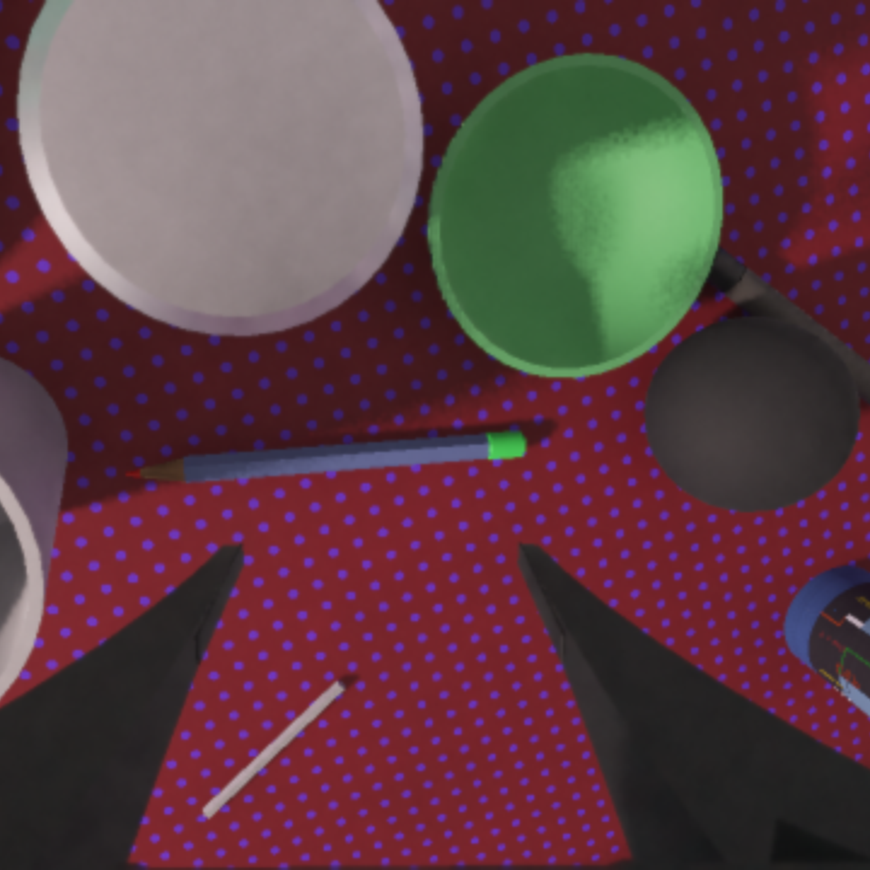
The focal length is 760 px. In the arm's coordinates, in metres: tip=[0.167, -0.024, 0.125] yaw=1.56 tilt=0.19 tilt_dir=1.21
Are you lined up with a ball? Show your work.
Ball: pixel (752, 414)
Going straight down, the gripper lands at: (324, 416)
Offset right in the picture ~ 0.124 m
Offset up in the picture ~ 0.011 m
Picture right, in the arm's axes = (cos(yaw), sin(yaw)) = (cos(1.56), sin(1.56)) = (0.011, 1.000)
Picture up, in the arm's axes = (-sin(yaw), cos(yaw)) = (-1.000, 0.011)
Move = offset right * picture right + offset up * picture up = 0.124 * (0.011, 1.000) + 0.011 * (-1.000, 0.011) = (-0.010, 0.124) m
Goal = tip + move = (0.167, -0.024) + (-0.010, 0.124) = (0.157, 0.100) m
Length of the move = sqrt((-0.010)**2 + 0.124**2) = 0.124 m
Lined up (within 0.02 m)? 0.124 >= 0.02, so no
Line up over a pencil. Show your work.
Pencil: pixel (337, 457)
Going straight down, the gripper lands at: (324, 416)
Offset right in the picture ~ 0.003 m
Offset up in the picture ~ -0.012 m
Picture right, in the arm's axes = (cos(yaw), sin(yaw)) = (cos(1.56), sin(1.56)) = (0.011, 1.000)
Picture up, in the arm's axes = (-sin(yaw), cos(yaw)) = (-1.000, 0.011)
Move = offset right * picture right + offset up * picture up = 0.003 * (0.011, 1.000) + (-0.012) * (-1.000, 0.011) = (0.012, 0.003) m
Goal = tip + move = (0.167, -0.024) + (0.012, 0.003) = (0.179, -0.021) m
Length of the move = sqrt(0.012**2 + 0.003**2) = 0.012 m
Lined up to begin with (within 0.02 m)? 0.012 < 0.02, so yes
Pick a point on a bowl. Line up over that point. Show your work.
Bowl: pixel (576, 216)
Going straight down, the gripper lands at: (324, 416)
Offset right in the picture ~ 0.087 m
Offset up in the picture ~ 0.068 m
Picture right, in the arm's axes = (cos(yaw), sin(yaw)) = (cos(1.56), sin(1.56)) = (0.011, 1.000)
Picture up, in the arm's axes = (-sin(yaw), cos(yaw)) = (-1.000, 0.011)
Move = offset right * picture right + offset up * picture up = 0.087 * (0.011, 1.000) + 0.068 * (-1.000, 0.011) = (-0.067, 0.088) m
Goal = tip + move = (0.167, -0.024) + (-0.067, 0.088) = (0.100, 0.064) m
Length of the move = sqrt((-0.067)**2 + 0.088**2) = 0.111 m
Lined up to begin with (within 0.02 m)? 0.111 >= 0.02, so no
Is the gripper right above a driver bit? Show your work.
Driver bit: pixel (274, 747)
Going straight down, the gripper lands at: (324, 416)
Offset right in the picture ~ -0.024 m
Offset up in the picture ~ -0.132 m
Picture right, in the arm's axes = (cos(yaw), sin(yaw)) = (cos(1.56), sin(1.56)) = (0.011, 1.000)
Picture up, in the arm's axes = (-sin(yaw), cos(yaw)) = (-1.000, 0.011)
Move = offset right * picture right + offset up * picture up = -0.024 * (0.011, 1.000) + (-0.132) * (-1.000, 0.011) = (0.132, -0.025) m
Goal = tip + move = (0.167, -0.024) + (0.132, -0.025) = (0.299, -0.049) m
Length of the move = sqrt(0.132**2 + (-0.025)**2) = 0.134 m
Lined up (within 0.02 m)? 0.134 >= 0.02, so no
